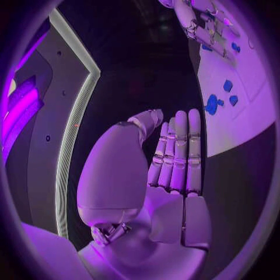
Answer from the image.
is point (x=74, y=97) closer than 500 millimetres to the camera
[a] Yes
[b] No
b

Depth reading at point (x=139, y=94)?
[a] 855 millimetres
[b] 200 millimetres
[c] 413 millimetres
a

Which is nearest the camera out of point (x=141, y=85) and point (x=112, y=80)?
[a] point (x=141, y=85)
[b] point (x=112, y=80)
a

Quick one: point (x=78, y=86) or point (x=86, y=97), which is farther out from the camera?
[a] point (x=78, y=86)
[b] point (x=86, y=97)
b

